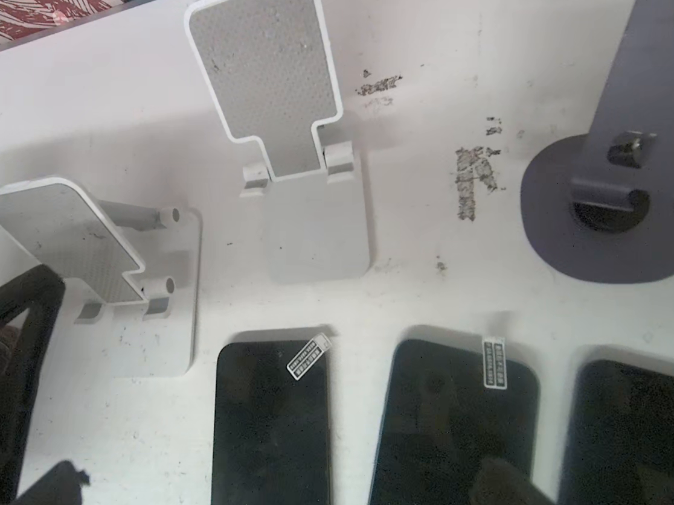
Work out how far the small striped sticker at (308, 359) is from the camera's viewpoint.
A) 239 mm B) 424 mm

A

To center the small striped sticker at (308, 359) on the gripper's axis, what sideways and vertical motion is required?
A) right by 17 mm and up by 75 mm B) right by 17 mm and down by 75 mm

B

